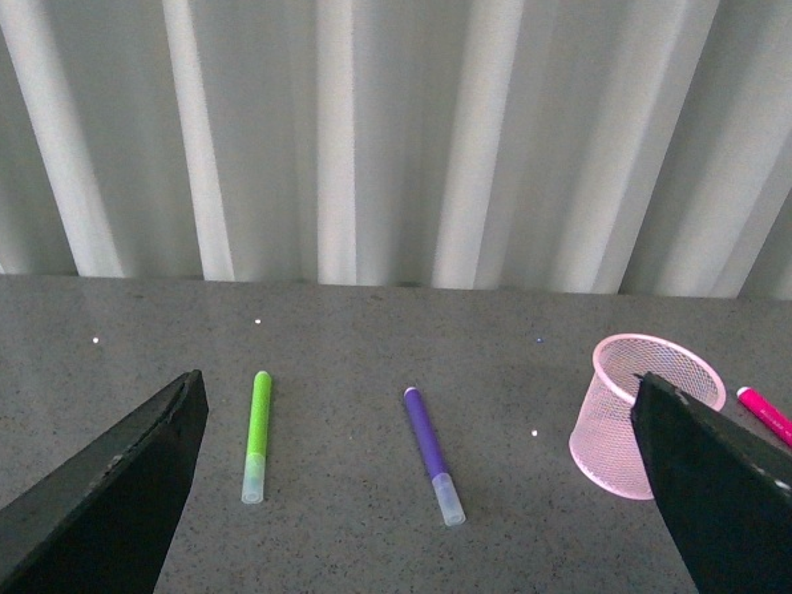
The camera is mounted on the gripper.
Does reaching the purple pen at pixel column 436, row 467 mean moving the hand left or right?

right

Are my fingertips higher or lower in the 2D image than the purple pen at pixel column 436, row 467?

Higher.

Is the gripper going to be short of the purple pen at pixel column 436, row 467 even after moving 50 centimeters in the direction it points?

No.

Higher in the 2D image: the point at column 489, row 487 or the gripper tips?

The gripper tips.

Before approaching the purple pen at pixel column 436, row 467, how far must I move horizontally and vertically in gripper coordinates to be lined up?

4.7 centimeters to the right and 26.6 centimeters down.

